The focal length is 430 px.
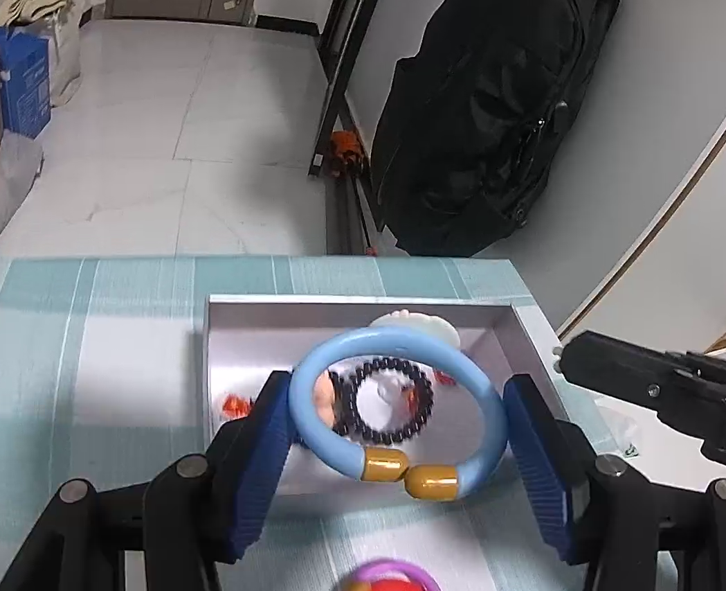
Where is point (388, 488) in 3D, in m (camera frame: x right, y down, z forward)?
(0.010, 0.085, 0.174)

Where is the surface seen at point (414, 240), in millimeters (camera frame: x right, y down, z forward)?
(71, -76, 578)

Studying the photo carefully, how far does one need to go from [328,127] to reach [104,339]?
36.20 inches

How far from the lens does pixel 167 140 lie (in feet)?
3.574

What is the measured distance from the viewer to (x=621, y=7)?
1.150 ft

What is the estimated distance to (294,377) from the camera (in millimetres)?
115

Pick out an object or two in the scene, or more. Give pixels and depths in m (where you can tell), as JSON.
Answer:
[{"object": "open grey box", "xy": [528, 354], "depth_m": 0.241}, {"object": "black bead bracelet", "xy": [393, 402]}, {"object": "desk", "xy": [54, 395], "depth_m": 0.193}]

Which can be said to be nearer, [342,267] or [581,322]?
[342,267]

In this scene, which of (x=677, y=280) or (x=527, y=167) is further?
(x=677, y=280)

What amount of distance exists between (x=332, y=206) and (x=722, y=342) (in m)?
1.316

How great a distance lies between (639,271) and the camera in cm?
44.9

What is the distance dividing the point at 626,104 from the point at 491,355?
13.76 inches

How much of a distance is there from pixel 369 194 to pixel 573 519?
106.2cm

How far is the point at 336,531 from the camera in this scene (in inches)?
7.82

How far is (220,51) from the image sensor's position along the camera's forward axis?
5.330 feet

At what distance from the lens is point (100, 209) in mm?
851

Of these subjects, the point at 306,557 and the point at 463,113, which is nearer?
the point at 306,557

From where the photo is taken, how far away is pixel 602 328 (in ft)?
1.798
